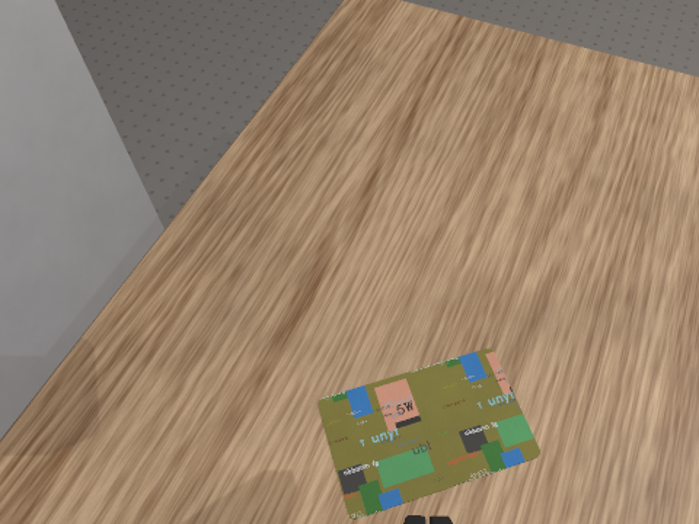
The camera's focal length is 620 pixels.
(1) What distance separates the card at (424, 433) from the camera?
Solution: 0.268 metres
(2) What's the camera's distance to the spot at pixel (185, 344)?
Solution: 0.298 metres
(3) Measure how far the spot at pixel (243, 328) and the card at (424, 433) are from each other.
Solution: 0.100 metres
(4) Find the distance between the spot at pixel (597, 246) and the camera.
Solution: 0.320 metres
